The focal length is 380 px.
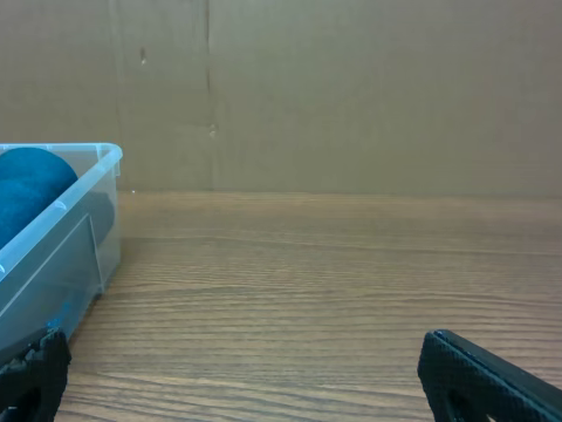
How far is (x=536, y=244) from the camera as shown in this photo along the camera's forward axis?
20.32 inches

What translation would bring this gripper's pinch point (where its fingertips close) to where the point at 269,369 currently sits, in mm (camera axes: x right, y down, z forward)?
(0, 96, 218)

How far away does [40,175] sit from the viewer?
1.056 feet

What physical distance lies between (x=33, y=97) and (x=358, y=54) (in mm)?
513

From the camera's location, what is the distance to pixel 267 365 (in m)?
0.317

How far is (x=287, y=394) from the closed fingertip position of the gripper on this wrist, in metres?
0.226

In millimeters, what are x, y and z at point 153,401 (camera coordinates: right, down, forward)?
(-96, 145, 279)

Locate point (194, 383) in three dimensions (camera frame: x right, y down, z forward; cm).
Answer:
(-6.9, 13.7, 29.6)

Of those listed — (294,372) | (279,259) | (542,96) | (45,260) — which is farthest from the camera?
(542,96)

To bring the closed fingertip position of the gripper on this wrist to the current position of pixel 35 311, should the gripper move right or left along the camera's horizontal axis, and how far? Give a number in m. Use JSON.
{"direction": "left", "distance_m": 0.163}

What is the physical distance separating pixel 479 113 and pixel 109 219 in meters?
0.552

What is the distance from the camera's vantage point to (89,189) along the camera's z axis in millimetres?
317

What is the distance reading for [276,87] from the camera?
0.582 m

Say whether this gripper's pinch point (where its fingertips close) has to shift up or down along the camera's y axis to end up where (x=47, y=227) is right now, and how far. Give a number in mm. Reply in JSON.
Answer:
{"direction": "up", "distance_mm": 23}

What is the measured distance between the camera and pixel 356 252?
48.1 cm

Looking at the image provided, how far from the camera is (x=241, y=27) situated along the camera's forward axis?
548mm

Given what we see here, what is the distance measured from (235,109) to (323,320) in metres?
0.364

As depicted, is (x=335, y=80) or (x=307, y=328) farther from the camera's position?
(x=335, y=80)

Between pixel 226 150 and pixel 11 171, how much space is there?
0.341 meters

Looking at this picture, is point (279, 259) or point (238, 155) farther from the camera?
point (238, 155)

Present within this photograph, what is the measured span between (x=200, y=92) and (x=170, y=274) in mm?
303

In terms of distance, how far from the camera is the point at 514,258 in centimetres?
48.2

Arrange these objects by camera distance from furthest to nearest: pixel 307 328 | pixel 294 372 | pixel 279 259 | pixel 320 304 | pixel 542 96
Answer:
1. pixel 542 96
2. pixel 279 259
3. pixel 320 304
4. pixel 307 328
5. pixel 294 372

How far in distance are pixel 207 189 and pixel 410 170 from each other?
335mm

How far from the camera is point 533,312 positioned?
39.4cm

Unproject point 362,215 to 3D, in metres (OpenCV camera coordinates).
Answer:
(0.118, 0.006, 0.572)
